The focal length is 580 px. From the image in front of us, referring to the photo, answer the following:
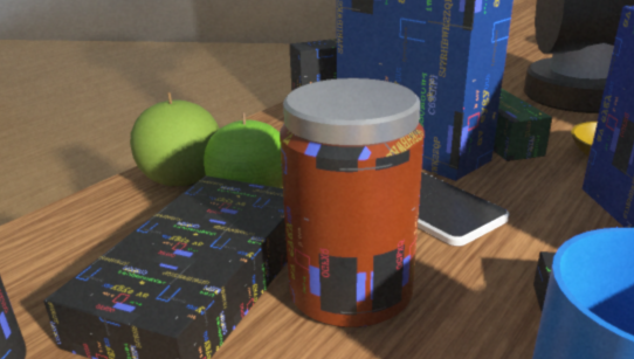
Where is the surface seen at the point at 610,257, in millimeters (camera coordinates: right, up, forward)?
(145, -39, 281)

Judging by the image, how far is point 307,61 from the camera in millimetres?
632

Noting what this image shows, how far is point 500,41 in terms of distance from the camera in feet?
1.71

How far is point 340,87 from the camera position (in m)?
0.35

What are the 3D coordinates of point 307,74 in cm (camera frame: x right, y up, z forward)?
(-1.1, 11.4, 63.8)

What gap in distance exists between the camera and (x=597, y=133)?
49.5 cm

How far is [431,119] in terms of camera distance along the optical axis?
0.54 meters

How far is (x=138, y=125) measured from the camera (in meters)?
0.52

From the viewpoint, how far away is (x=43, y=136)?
2.53 metres

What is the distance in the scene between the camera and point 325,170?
311 mm

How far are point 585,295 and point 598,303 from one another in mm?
11

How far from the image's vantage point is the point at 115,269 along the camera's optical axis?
361 millimetres

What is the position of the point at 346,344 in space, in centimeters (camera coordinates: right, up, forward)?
(1.8, -10.2, 35.0)
